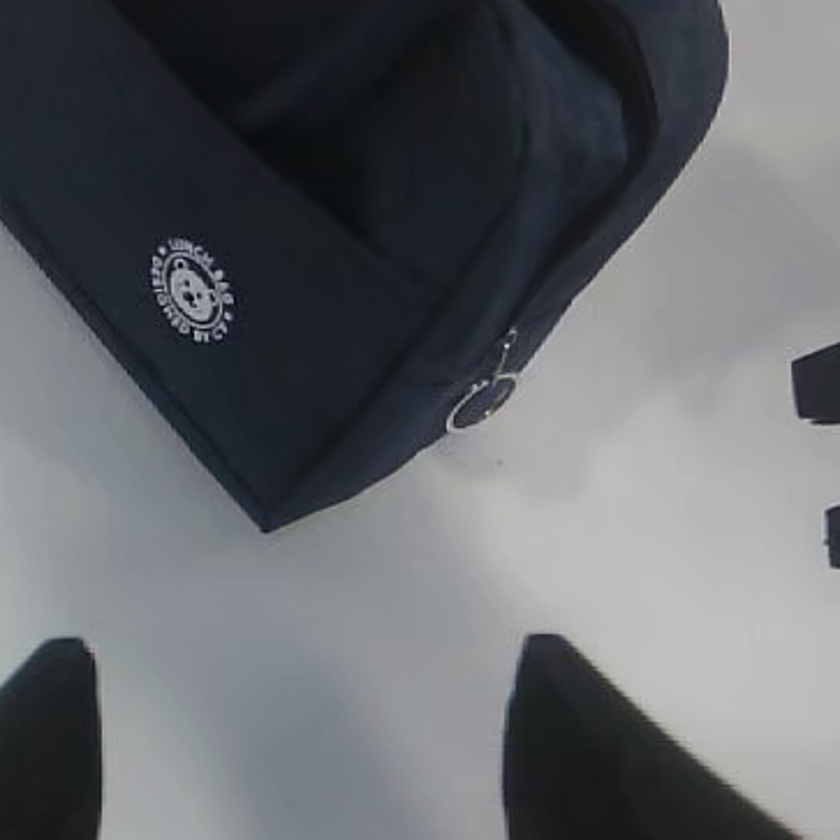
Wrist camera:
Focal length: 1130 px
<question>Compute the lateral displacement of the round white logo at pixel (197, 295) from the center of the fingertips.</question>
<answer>It's 1.2 in to the left.</answer>
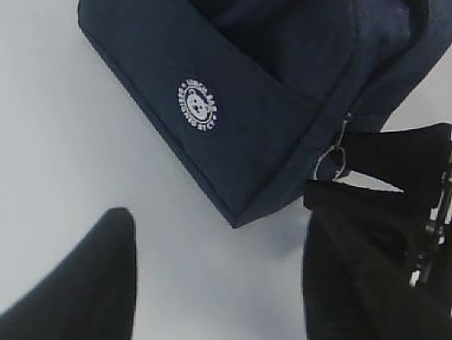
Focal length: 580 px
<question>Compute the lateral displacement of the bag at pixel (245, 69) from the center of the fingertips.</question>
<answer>It's 0.6 in to the right.</answer>
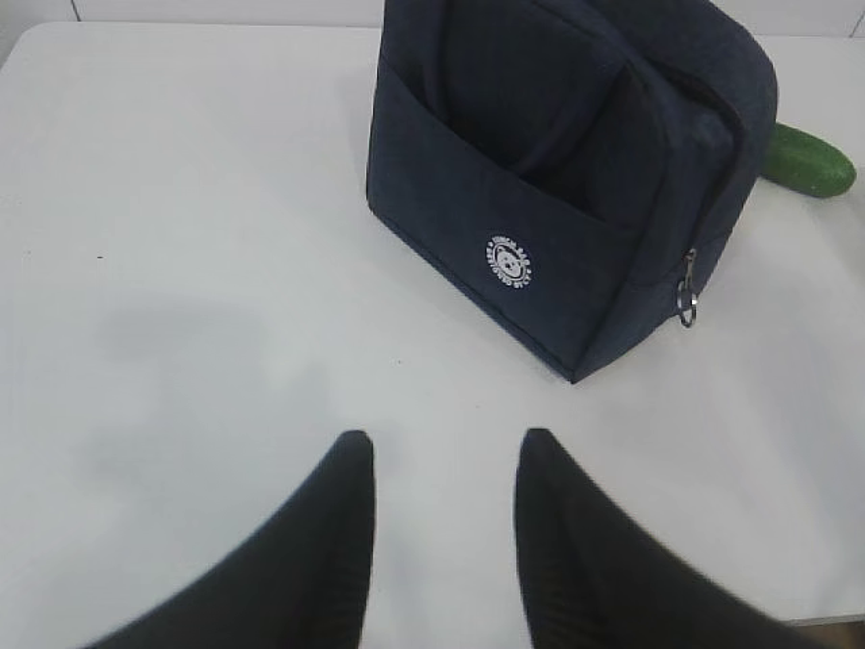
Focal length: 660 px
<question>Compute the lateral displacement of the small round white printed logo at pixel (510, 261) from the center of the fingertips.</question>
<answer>It's 1.6 in to the right.</answer>
